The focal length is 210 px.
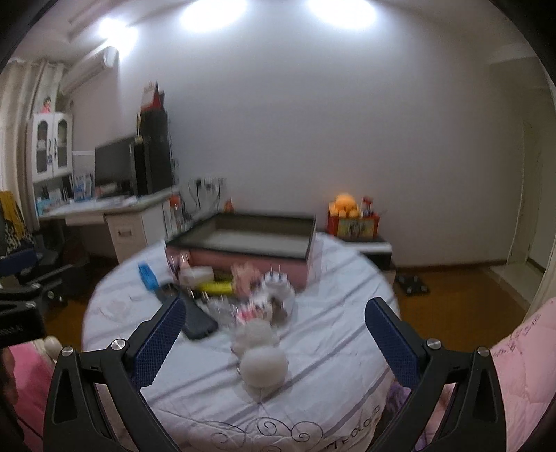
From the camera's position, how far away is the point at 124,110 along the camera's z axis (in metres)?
1.259

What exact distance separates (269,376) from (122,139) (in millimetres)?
1785

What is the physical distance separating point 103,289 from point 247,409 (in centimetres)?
35.0

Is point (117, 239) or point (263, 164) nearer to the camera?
point (117, 239)

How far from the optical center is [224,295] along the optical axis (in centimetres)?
32.4

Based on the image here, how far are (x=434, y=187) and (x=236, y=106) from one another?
1657mm

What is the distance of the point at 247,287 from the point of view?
0.996 ft

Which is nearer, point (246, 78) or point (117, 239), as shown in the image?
point (117, 239)

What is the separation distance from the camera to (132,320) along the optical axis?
252 mm

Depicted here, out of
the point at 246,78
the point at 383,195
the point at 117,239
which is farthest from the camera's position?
the point at 383,195

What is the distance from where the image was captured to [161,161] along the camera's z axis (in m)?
1.244

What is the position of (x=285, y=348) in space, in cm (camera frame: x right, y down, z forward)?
(1.4, 12.8, 22.6)

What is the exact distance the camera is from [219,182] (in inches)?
57.64

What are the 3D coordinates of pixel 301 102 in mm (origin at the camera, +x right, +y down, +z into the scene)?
(185, -921, 1237)

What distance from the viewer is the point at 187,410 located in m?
0.142

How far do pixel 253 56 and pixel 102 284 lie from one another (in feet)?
5.269

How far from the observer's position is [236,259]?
358mm

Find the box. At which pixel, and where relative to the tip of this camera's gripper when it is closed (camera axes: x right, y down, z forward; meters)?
(250, 240), offset (-0.058, -0.032, 0.404)
